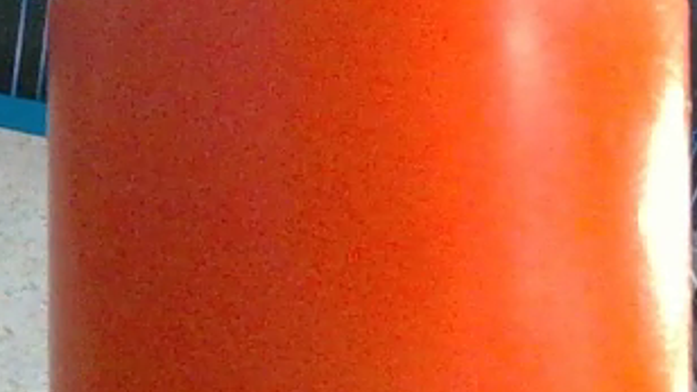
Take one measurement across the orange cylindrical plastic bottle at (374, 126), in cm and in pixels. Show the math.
Actual span: about 4.5 cm
Opposite edges: (50, 126), (684, 126)
Span in pixels = 684 - 50 = 634 px
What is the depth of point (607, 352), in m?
0.06
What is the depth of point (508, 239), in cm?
5.3
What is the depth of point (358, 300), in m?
0.05
